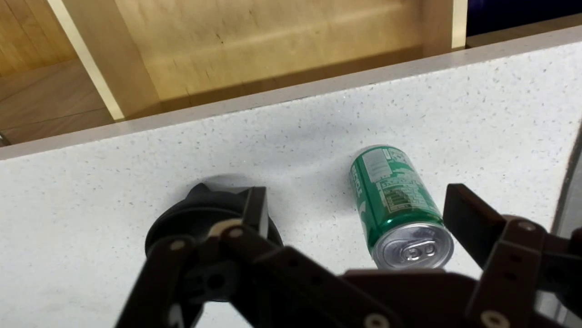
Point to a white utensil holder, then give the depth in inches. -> Not in view
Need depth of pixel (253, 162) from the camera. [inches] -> 12 inches
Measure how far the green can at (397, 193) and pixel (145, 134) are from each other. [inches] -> 9 inches
